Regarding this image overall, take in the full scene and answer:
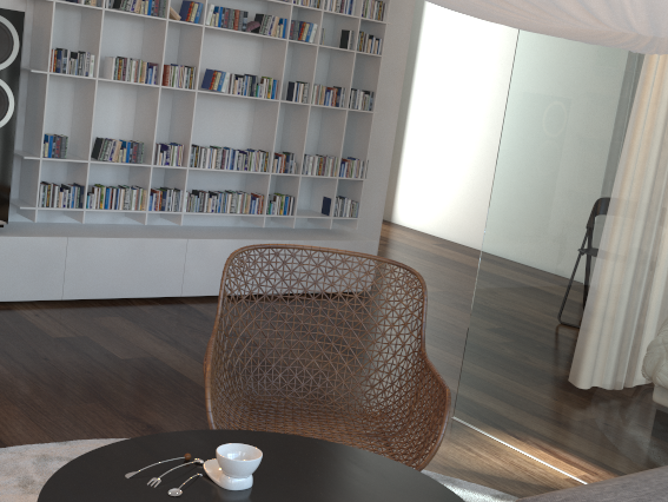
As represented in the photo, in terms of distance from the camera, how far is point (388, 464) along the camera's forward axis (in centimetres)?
228

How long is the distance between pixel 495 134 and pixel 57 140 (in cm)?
432

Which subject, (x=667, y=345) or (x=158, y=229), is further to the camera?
(x=158, y=229)

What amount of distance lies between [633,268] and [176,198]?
2.74m

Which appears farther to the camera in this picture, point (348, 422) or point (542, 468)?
point (542, 468)

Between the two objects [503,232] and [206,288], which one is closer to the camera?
[503,232]

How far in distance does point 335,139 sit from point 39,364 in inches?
99.0

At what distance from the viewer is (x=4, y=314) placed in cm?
478

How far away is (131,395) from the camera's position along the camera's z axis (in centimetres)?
393

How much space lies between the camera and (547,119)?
12.4ft

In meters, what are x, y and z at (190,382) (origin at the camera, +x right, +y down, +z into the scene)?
(-0.57, 0.52, 4.17)

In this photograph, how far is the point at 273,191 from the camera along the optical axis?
240 inches

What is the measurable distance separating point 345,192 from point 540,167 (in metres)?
2.61

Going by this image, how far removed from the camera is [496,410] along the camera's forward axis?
156 inches

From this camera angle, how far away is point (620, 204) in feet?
11.6

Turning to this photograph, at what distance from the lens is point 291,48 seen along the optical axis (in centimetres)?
596

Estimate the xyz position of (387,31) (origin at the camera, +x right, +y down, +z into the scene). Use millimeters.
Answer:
(324, -1329, 6342)

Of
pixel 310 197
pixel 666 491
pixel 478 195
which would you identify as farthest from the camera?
pixel 478 195

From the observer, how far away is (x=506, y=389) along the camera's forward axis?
393 centimetres

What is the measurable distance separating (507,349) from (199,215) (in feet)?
7.99

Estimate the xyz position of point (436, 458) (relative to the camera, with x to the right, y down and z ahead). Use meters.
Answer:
(0.37, 0.74, 3.69)

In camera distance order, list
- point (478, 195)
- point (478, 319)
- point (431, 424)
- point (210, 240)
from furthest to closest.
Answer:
point (478, 195) → point (210, 240) → point (478, 319) → point (431, 424)

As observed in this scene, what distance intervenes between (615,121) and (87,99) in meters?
2.69
